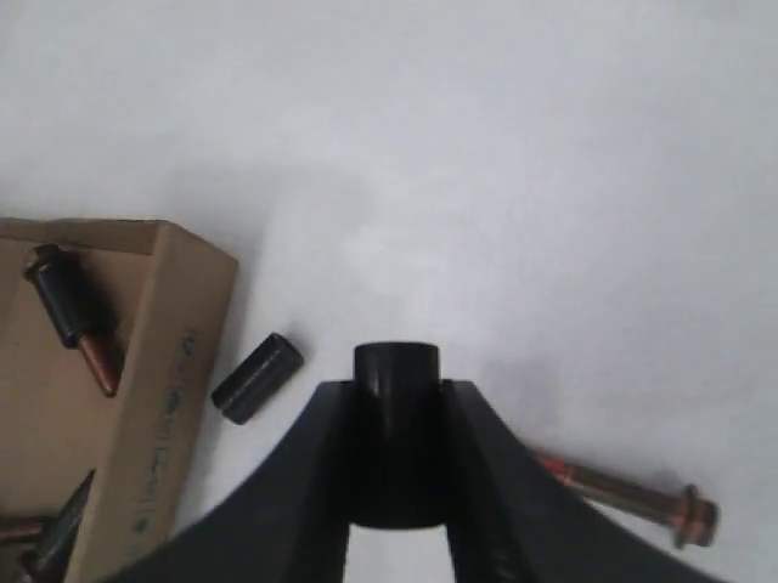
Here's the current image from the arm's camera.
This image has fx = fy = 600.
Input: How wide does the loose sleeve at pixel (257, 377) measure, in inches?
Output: approx. 0.7 inches
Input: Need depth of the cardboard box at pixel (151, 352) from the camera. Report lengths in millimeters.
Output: approx. 209 millimeters
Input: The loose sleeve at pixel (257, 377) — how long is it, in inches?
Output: approx. 1.5 inches
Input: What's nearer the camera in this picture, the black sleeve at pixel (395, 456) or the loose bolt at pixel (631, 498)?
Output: the black sleeve
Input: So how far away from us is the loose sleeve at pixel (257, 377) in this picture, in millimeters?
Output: approx. 229 millimeters
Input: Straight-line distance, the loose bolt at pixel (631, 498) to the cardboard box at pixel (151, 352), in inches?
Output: approx. 6.7 inches
